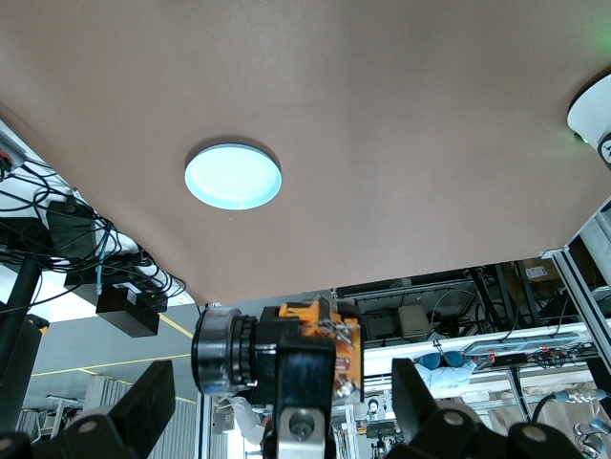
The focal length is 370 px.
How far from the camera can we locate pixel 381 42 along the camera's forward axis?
0.528 metres

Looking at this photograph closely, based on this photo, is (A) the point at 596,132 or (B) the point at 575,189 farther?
(B) the point at 575,189

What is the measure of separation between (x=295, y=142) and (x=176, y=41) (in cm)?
25.5

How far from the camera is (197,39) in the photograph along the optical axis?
19.75 inches

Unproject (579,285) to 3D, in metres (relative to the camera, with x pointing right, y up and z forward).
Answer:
(0.850, -0.170, 1.146)

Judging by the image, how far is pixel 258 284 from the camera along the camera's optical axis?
1189 millimetres

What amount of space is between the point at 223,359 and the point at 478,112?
0.601 metres

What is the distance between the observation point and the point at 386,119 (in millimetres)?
647

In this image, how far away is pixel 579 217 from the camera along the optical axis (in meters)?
0.997

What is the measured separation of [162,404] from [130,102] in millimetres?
561

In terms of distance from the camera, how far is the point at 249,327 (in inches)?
12.56

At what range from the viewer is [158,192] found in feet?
2.518

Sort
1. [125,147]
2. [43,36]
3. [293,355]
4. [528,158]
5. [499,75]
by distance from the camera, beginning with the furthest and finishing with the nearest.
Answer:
[528,158]
[125,147]
[499,75]
[43,36]
[293,355]

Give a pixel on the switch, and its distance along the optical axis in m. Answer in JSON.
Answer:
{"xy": [268, 349], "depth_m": 0.305}

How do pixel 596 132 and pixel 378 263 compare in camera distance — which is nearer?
pixel 596 132

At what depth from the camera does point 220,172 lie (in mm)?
724

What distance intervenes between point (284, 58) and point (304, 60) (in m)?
0.028

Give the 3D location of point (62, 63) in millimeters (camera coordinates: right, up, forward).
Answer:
(-344, 235, 514)
